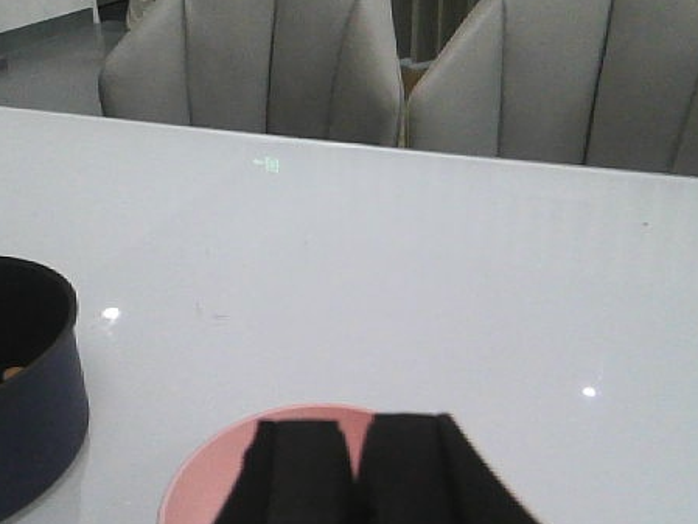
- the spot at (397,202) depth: 0.771 metres
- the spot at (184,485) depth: 0.351 metres
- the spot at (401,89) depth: 1.089 metres
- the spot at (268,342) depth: 0.551 metres
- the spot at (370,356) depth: 0.537 metres
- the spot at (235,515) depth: 0.092 metres
